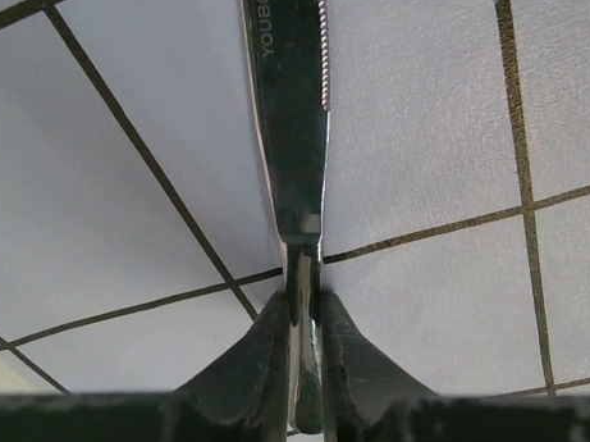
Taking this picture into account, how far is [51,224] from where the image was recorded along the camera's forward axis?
5.30 inches

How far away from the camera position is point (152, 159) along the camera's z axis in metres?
0.12

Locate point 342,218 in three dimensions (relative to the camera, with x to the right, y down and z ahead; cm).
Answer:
(1.2, -0.1, 12.8)

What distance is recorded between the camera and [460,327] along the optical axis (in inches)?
5.99

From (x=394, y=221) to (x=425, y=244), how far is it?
0.01 m

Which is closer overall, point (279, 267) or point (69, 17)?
point (69, 17)

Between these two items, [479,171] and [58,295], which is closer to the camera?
[479,171]

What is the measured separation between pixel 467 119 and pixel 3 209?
11.8 centimetres

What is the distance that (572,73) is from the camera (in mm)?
102

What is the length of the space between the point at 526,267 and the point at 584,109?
1.85 inches

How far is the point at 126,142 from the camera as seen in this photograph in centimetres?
11.8

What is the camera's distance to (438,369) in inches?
6.52

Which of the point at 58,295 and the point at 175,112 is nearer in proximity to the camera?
the point at 175,112

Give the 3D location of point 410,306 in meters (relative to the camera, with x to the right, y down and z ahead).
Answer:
(0.035, 0.026, 0.147)

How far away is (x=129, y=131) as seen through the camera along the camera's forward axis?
116 millimetres

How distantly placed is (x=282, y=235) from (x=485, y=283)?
0.203 feet

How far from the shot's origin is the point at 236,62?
0.10 meters

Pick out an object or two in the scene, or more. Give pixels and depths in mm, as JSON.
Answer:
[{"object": "knife", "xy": [291, 127], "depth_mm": 106}]
